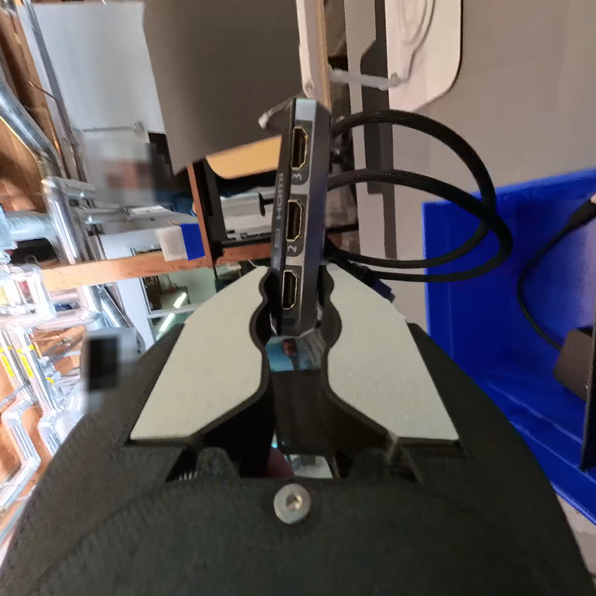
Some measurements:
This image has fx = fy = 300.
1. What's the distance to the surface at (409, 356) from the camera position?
0.08 meters.
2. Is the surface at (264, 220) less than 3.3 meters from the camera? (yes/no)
No.
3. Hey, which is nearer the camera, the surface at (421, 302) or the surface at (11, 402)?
The surface at (421, 302).
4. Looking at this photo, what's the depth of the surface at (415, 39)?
0.40 meters.
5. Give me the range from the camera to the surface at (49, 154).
2.97 meters.
